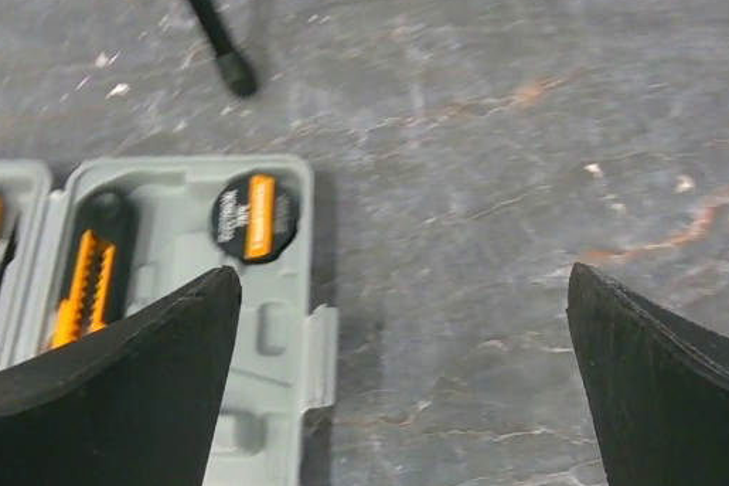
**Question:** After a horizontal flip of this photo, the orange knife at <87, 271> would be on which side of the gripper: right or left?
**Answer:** right

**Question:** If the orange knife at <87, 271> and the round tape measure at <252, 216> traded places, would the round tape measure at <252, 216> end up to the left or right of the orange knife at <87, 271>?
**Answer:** left

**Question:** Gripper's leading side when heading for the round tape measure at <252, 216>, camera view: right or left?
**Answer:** left

